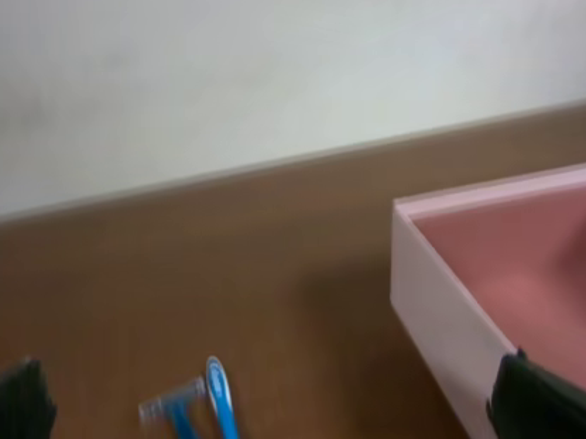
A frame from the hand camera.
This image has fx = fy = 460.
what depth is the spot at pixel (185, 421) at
approximately 291 mm

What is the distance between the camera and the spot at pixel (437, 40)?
approximately 611 mm

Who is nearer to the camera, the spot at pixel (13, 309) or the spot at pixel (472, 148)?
the spot at pixel (13, 309)

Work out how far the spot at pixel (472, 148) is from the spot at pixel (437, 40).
approximately 151 mm

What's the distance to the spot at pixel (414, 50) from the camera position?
approximately 609 mm

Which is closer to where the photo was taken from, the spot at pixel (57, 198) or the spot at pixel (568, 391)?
the spot at pixel (568, 391)

